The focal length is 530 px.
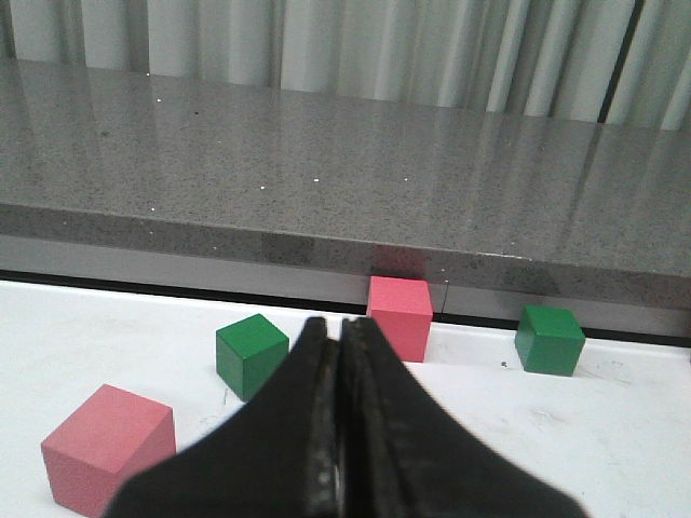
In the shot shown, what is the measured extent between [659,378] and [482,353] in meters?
0.180

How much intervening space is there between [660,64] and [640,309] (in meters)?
0.694

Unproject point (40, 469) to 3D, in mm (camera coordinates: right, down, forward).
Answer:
(-224, 172, 391)

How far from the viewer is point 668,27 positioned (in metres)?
1.012

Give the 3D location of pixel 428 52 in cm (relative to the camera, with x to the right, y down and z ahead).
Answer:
(16.3, -36.5, 106.2)

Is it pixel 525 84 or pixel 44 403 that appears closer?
pixel 44 403

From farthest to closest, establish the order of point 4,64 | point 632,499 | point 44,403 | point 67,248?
point 4,64 → point 67,248 → point 44,403 → point 632,499

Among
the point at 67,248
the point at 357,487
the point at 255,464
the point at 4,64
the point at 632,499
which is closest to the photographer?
the point at 255,464

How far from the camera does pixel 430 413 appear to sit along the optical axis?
7.9cm

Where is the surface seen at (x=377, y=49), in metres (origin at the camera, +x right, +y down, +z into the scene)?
(0.061, -0.366, 1.045)

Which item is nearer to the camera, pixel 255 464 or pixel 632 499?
pixel 255 464

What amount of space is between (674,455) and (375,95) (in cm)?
81.9

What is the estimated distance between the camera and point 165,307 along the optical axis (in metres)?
0.573

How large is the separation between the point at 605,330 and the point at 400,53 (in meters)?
0.679

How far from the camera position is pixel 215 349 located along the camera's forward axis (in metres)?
0.522

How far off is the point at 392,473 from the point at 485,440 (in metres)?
0.431

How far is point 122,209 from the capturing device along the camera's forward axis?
56.0 centimetres

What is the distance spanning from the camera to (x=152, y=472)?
0.198 ft

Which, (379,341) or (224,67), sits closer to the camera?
(379,341)

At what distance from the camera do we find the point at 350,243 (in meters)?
0.551

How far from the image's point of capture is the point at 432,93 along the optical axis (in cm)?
108.9

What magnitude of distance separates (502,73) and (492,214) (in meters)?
0.521

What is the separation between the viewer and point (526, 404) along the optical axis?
1.628 feet
